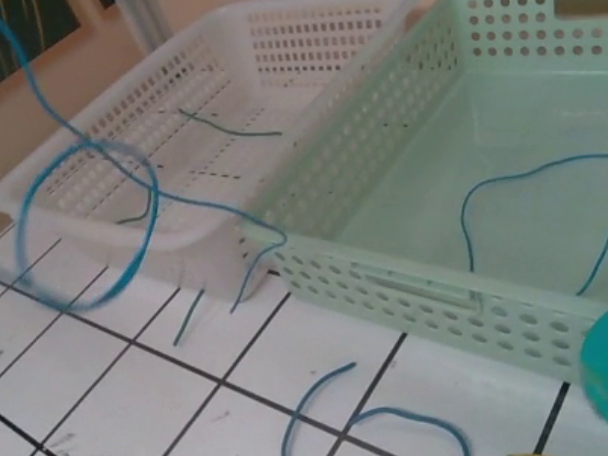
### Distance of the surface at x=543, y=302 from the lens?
27.2 cm

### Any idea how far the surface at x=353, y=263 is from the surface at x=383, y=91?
20.8 cm

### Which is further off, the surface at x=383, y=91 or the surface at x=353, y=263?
the surface at x=383, y=91

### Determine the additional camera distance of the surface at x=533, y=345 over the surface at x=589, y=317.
5.1 cm

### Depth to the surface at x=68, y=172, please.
55.0 cm

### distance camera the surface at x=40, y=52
76.2 cm

